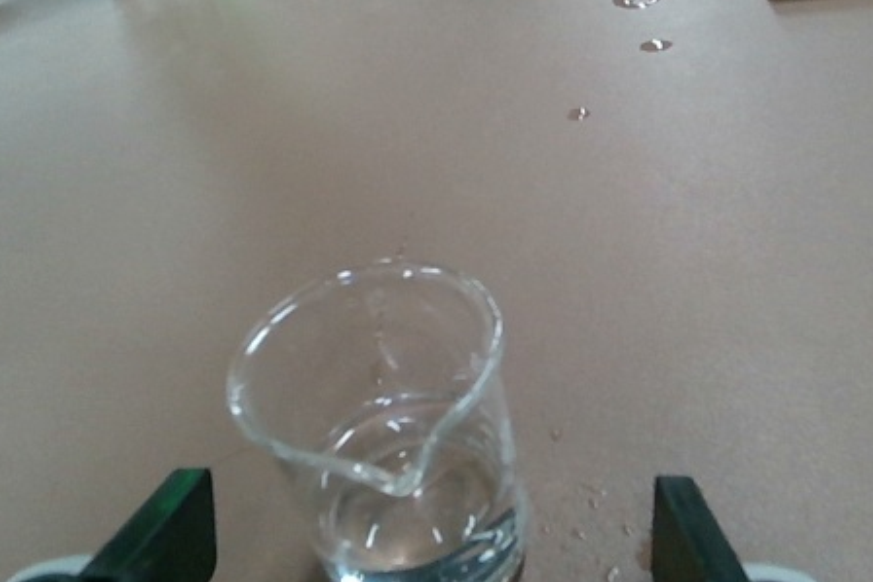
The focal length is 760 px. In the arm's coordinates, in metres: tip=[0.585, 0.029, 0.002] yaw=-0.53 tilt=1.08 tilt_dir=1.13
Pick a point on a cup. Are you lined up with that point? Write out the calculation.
Cup: at (380, 446)
Where the gripper would land if it went straight down: (440, 489)
Offset right in the image ~ -0.016 m
Offset up in the image ~ 0.018 m
Image right, in the arm's axes = (cos(yaw), sin(yaw)) = (cos(-0.53), sin(-0.53)) = (0.863, -0.506)
Image up, in the arm's axes = (-sin(yaw), cos(yaw)) = (0.506, 0.863)
Move = offset right * image right + offset up * image up = -0.016 * (0.863, -0.506) + 0.018 * (0.506, 0.863) = (-0.005, 0.024) m
Goal = tip + move = (0.585, 0.029) + (-0.005, 0.024) = (0.580, 0.053) m
Distance to move = sqrt((-0.005)**2 + 0.024**2) = 0.025 m
Lined up (within 0.02 m)? 0.025 >= 0.02, so no
